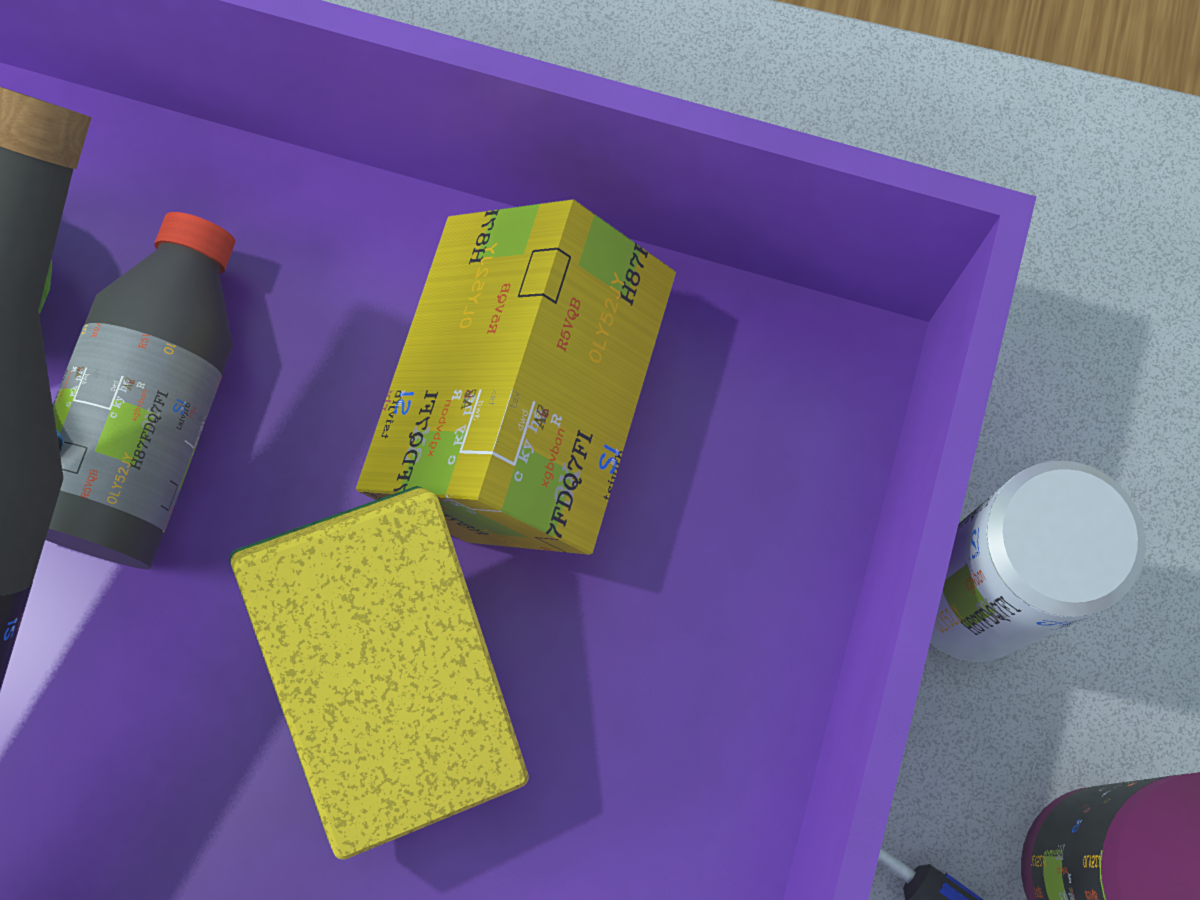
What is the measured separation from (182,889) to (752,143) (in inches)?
14.14

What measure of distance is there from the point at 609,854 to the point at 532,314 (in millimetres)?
215

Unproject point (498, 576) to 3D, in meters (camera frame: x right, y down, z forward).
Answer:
(-0.042, 0.052, 0.650)

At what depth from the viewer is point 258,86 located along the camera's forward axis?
2.124 ft

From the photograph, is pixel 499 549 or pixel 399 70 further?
pixel 499 549

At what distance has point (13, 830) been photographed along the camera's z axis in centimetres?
62.1

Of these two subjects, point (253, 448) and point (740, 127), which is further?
point (253, 448)

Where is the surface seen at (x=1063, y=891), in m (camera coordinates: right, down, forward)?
(0.168, 0.160, 0.575)

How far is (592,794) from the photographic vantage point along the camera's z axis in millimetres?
629

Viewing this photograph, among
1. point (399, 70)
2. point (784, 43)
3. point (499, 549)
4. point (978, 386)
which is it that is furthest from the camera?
point (784, 43)

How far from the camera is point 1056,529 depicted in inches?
20.67

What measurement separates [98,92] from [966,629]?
0.437 m

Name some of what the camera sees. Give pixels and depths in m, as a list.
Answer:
- box [521,375]: 0.574 m
- sponge [380,669]: 0.558 m

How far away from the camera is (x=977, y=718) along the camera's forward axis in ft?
2.107

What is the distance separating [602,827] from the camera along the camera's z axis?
0.626 metres

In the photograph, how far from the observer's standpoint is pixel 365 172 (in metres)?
0.694

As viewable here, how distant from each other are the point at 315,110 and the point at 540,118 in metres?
0.110

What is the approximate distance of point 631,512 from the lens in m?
0.658
